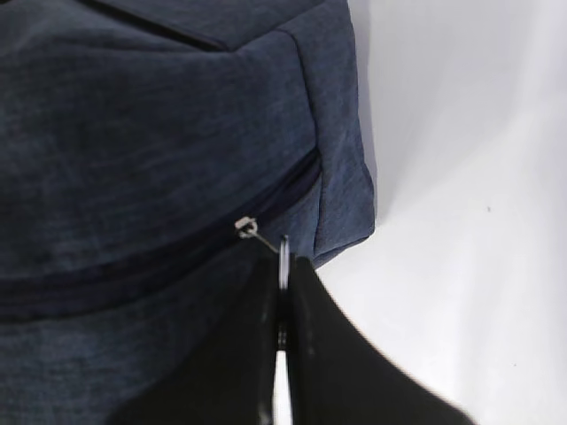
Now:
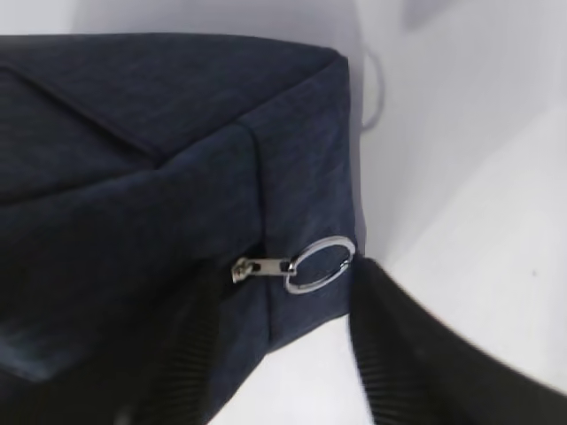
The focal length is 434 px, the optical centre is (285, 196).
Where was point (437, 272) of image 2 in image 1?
[412, 206]
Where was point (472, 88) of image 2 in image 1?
[460, 35]
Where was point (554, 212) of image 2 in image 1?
[518, 147]
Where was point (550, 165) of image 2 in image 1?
[518, 105]
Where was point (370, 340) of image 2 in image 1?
on the gripper
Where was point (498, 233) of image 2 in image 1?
[469, 167]
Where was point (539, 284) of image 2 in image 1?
[500, 213]
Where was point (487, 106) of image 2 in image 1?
[471, 53]
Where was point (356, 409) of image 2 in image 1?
hidden
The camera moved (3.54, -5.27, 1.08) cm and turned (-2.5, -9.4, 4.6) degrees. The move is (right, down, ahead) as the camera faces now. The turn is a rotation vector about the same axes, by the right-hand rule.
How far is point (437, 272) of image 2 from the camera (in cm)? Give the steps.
Same point in image 1: (412, 206)
Lens distortion: small
With the camera's turn undone = (412, 206) rotated by (2.5, 9.4, -4.6) degrees = (494, 173)
Disparity in y = 173 − 272 = -99 px
Pixels from centre = 173 − 196 = -23 px
Depth = (focal length × move down − pixels from centre × move ahead) / disparity = (434 × (-5.27) − (-23) × 1.08) / (-99) = (-2287.18 − (-24.84)) / (-99) = -2262.34 / (-99) = 22.9 cm
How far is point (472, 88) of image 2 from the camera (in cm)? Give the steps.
Same point in image 1: (460, 35)
Lens distortion: small
With the camera's turn undone = (460, 35) rotated by (2.5, 9.4, -4.6) degrees = (538, -20)
Disparity in y = -20 − 88 = -108 px
Pixels from centre = -20 − 196 = -216 px
Depth = (focal length × move down − pixels from centre × move ahead) / disparity = (434 × (-5.27) − (-216) × 1.08) / (-108) = (-2287.18 − (-233.28)) / (-108) = -2053.9 / (-108) = 19.0 cm
